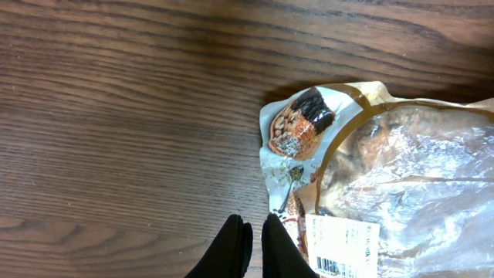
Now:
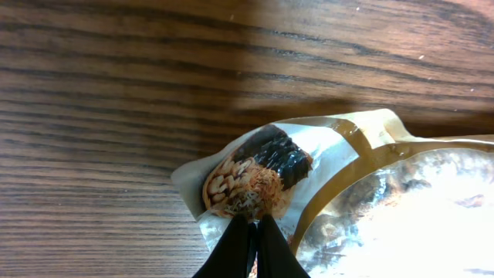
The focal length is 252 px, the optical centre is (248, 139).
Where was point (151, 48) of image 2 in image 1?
[254, 42]
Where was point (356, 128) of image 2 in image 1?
[362, 94]
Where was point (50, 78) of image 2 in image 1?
[200, 55]
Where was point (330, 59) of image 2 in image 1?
[350, 53]
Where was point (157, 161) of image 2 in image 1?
[244, 109]
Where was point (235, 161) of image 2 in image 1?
[291, 109]
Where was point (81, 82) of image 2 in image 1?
[214, 58]
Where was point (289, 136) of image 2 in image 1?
[322, 97]
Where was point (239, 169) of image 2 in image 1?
[292, 116]
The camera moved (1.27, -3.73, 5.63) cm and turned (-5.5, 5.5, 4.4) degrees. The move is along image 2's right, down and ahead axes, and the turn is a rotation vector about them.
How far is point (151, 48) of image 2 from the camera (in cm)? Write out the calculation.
In image 1: (254, 42)
Lens distortion: small
With the camera's turn undone = (254, 42) rotated by (5.5, -5.5, -4.4) degrees = (221, 13)
Parallax in x = 221 - 151 = 70 px
Pixels from centre = 221 - 248 = -27 px
Depth = (focal length × move right - pixels from centre × move ahead) / parallax = (252 × 1.27 - (-27) × 5.63) / 70 = (320.04 - (-152.01)) / 70 = 472.05 / 70 = 6.7 cm
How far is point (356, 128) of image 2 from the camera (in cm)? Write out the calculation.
In image 1: (362, 94)
Lens distortion: small
With the camera's turn undone = (362, 94) rotated by (5.5, -5.5, -4.4) degrees = (332, 63)
Parallax in y = 63 - 128 = -65 px
Pixels from centre = 63 - 139 = -76 px
Depth = (focal length × move down - pixels from centre × move ahead) / parallax = (252 × (-3.73) - (-76) × 5.63) / (-65) = (-939.96 - (-427.88)) / (-65) = -512.08 / (-65) = 7.9 cm
